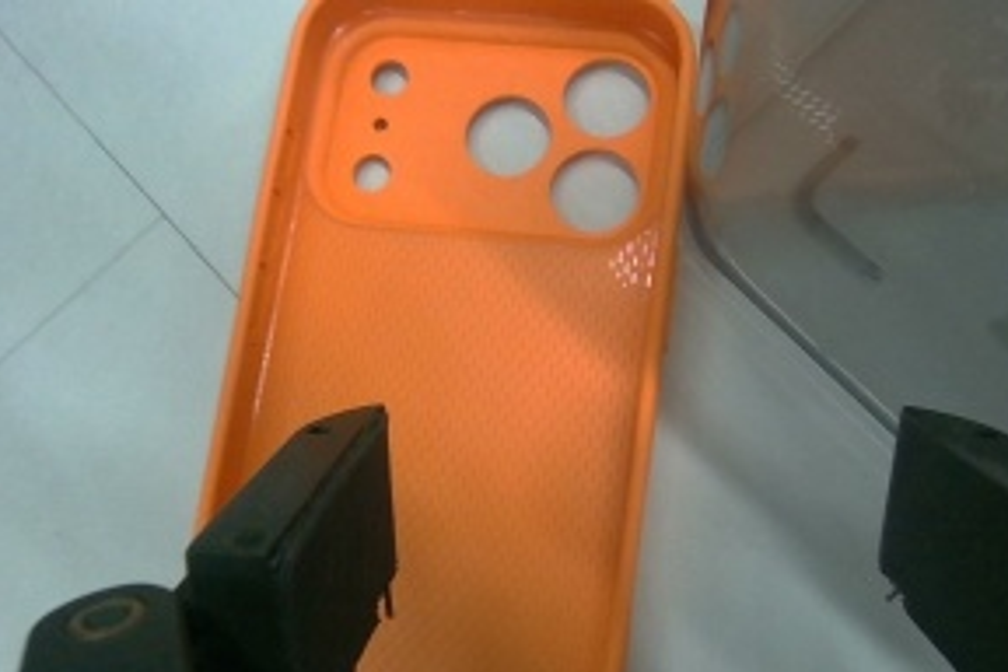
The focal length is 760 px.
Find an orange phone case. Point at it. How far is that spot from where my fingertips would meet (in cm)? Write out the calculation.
Where the fingertips would meet: pixel (629, 463), depth: about 11.2 cm
Orange phone case: pixel (477, 404), depth: about 13.9 cm
Forward = object depth - fingertip depth = 13.9 - 11.2 = 2.7 cm
Right of the fingertips: about -2.5 cm
Down from the fingertips: about -0.9 cm
Straight-line distance = sqrt(forward^2 + right^2 + down^2) = sqrt(2.7^2 + (-2.5)^2 + (-0.9)^2) = 3.8 cm
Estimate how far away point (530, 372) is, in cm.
13.9
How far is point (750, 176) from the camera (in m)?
0.142
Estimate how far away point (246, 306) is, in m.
0.136
